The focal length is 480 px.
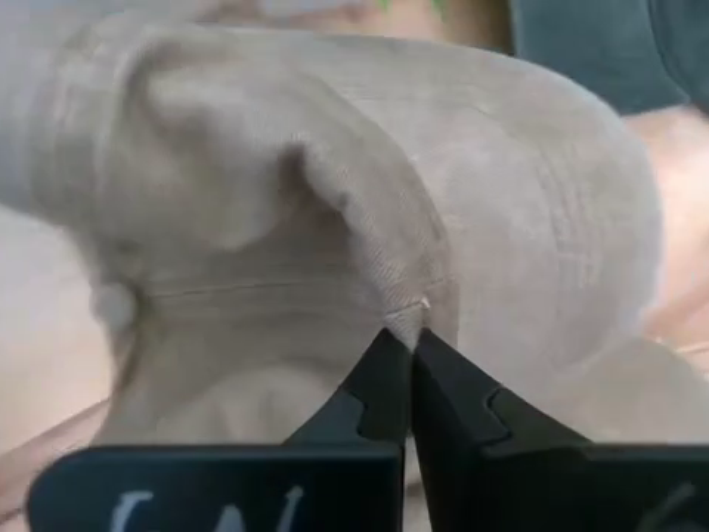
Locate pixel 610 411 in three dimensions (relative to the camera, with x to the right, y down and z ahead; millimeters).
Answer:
(162, 92, 296)

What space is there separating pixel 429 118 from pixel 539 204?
0.129 feet

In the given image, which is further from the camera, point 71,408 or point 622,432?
point 622,432

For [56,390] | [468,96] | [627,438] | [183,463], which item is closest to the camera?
[183,463]

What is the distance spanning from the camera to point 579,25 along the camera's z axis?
0.25 m

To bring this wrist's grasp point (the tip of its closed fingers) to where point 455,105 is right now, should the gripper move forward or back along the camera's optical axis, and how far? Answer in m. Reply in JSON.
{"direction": "forward", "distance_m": 0.031}

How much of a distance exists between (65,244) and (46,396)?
0.262 feet

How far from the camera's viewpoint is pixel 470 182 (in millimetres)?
127

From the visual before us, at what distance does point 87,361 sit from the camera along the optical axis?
0.820ft

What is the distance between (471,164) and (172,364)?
18.0 centimetres

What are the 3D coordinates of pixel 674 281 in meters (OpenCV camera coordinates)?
(0.218, 0.010, 0.319)

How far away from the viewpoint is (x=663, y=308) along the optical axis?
319 mm

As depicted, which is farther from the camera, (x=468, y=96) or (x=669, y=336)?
(x=669, y=336)

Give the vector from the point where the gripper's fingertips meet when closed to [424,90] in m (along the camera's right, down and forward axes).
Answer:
(0.009, -0.073, 0.034)

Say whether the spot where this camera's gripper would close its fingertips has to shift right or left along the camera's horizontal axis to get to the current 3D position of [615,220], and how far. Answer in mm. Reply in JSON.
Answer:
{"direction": "right", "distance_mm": 66}

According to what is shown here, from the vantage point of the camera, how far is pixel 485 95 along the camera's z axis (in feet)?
0.47

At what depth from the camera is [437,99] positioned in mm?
141

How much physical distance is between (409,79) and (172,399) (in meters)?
0.19

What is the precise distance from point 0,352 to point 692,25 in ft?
1.31

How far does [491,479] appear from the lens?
0.176 feet

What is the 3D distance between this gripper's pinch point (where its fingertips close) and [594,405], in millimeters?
243

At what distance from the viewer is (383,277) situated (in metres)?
0.10

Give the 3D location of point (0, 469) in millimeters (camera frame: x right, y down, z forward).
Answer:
(-182, 105, 247)

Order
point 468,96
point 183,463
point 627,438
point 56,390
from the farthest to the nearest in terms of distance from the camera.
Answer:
point 627,438 → point 56,390 → point 468,96 → point 183,463

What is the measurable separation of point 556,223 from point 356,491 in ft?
0.39

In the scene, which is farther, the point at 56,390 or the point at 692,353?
the point at 692,353

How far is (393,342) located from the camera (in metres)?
0.10
